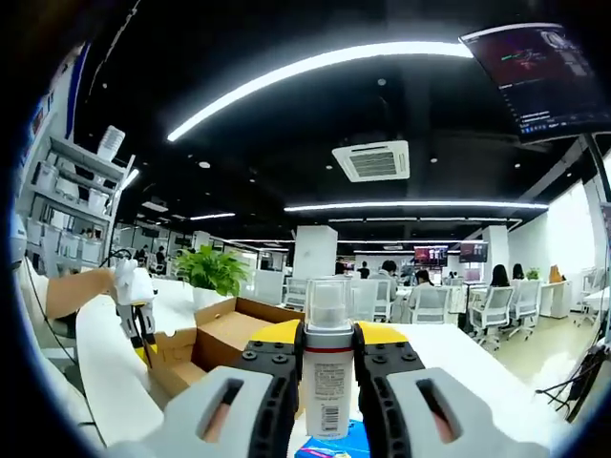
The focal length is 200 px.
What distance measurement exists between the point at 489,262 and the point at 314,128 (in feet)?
18.080

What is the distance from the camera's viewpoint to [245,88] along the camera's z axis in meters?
1.467

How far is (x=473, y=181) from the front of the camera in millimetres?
2725

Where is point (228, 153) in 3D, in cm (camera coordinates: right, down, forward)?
(-145.6, -124.5, 274.2)

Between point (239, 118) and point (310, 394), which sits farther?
point (239, 118)

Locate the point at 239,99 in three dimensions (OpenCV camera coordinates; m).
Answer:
(-0.902, -1.456, 1.715)

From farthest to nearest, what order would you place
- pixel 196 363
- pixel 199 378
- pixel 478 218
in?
pixel 478 218
pixel 196 363
pixel 199 378

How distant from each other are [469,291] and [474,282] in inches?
7.20

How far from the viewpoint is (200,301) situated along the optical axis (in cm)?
76.1

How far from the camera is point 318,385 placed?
89 millimetres

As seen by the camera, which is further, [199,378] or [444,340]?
[444,340]

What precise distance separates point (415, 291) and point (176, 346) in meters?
2.661

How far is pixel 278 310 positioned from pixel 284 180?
10.768ft

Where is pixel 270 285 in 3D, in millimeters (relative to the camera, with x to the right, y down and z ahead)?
(-560, 590, 2120)

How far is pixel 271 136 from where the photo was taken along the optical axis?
2.414 metres

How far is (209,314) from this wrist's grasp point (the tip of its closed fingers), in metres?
0.427

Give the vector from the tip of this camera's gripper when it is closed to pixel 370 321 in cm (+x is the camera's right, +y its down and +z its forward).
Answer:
(27.3, 45.6, 92.9)

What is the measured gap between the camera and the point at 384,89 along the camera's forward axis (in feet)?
5.114

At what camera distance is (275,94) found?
5.725ft

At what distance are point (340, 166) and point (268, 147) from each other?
1110 mm

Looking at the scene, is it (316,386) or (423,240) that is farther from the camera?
(423,240)

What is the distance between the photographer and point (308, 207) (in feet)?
14.184

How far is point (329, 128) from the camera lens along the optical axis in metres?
2.213

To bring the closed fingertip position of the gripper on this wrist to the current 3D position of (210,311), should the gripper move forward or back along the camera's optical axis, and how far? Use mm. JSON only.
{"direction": "forward", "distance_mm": 286}

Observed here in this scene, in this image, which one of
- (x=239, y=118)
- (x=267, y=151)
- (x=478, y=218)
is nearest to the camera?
(x=239, y=118)

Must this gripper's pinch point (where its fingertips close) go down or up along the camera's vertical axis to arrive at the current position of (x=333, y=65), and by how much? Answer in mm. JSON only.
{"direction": "up", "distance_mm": 1515}

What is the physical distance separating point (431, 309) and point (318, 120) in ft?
9.007
